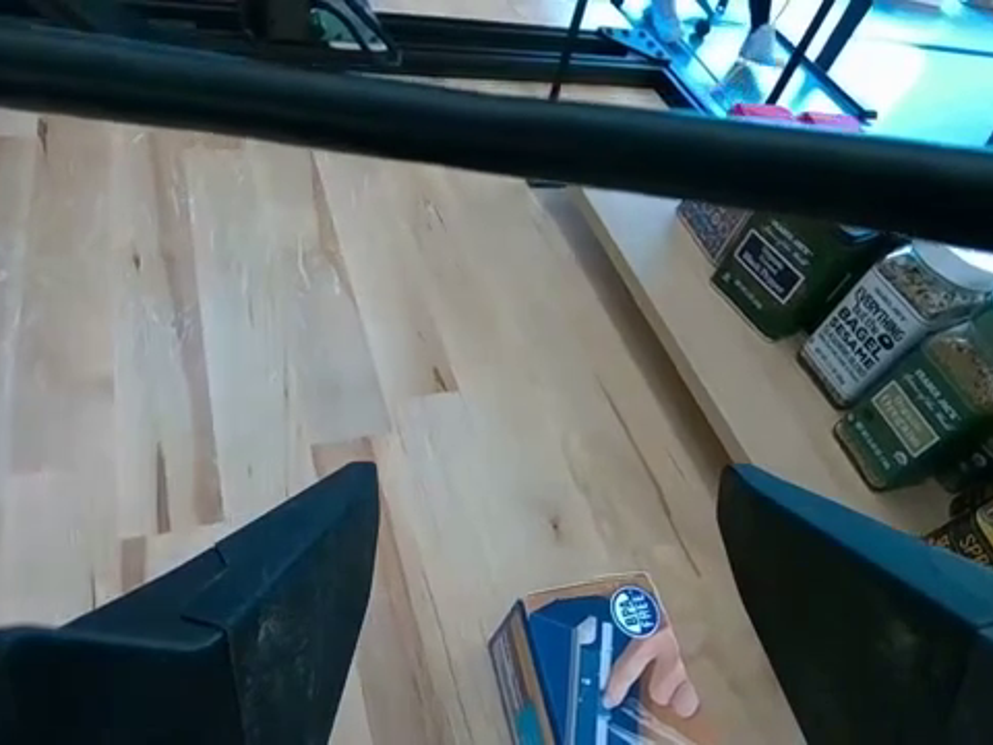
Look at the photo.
Operator: Would a rightward motion of the gripper carry it toward the white-lidded jar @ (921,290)?
Robot: yes
Operator: Is the white lid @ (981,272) over to the right of my hand?
Robot: yes
Operator: Quick check: if the gripper pushes 10 cm straight ahead, do the fingertips go beyond the white-lidded jar?
Robot: no
